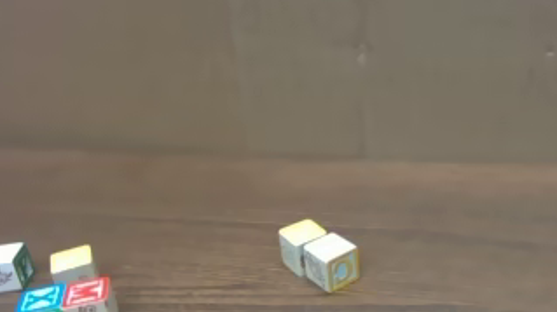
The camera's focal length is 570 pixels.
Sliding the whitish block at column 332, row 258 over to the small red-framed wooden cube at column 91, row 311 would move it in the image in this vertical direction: down.
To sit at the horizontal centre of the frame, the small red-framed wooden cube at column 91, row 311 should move right.
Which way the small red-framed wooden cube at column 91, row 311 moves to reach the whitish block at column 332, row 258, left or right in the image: right.
